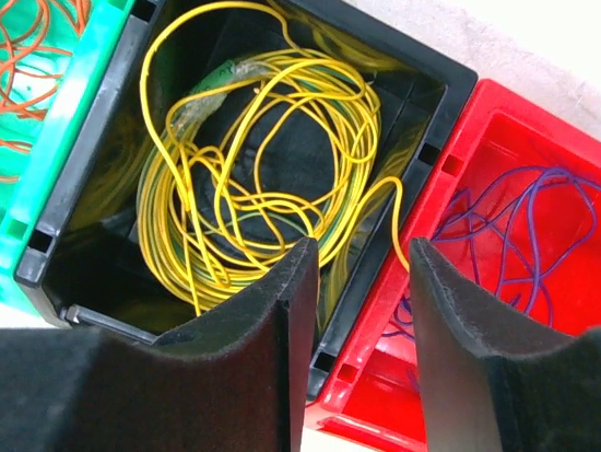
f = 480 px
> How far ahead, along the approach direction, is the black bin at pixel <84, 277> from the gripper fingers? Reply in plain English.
The fingertips would draw even with the black bin at pixel <84, 277> after a forward move of 2.1 cm.
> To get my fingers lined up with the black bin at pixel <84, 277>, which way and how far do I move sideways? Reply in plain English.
The left-right offset of the black bin at pixel <84, 277> with respect to the end effector is 12.4 cm left.
